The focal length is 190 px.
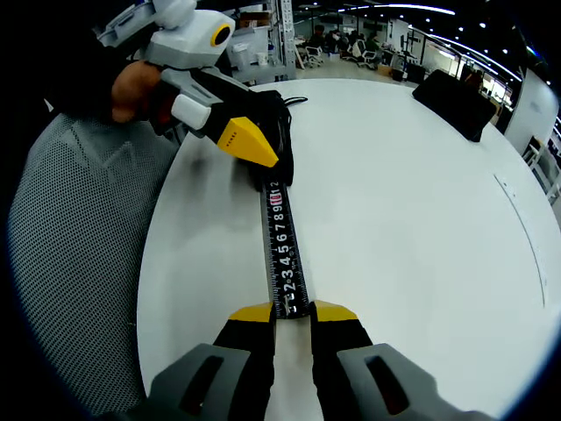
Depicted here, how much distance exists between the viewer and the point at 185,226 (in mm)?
173

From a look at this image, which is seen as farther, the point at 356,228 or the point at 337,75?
the point at 337,75

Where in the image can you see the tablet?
(456, 105)

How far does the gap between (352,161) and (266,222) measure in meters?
0.130

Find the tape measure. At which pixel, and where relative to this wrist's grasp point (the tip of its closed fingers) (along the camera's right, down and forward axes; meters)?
(286,156), offset (-0.005, -0.115, 0.036)

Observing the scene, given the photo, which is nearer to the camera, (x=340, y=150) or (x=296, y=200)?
(x=296, y=200)

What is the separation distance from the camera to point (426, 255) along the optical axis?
134mm

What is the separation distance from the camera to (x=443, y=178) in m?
0.185

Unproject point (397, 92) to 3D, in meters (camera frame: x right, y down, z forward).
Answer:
(0.319, -0.356, 0.380)

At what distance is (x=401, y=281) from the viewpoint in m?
0.125

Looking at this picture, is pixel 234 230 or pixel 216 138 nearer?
pixel 216 138

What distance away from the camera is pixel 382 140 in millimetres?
232

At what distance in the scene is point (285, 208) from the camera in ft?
0.521

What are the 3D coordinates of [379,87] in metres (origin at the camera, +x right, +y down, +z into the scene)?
(0.269, -0.373, 0.396)

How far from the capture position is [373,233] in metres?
0.153

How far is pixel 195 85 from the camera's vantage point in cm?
12.1

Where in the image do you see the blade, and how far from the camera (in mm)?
(280, 246), 136 mm

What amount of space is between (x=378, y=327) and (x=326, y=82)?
1.742 feet

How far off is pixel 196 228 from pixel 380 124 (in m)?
0.311

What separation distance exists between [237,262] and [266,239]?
0.104 ft
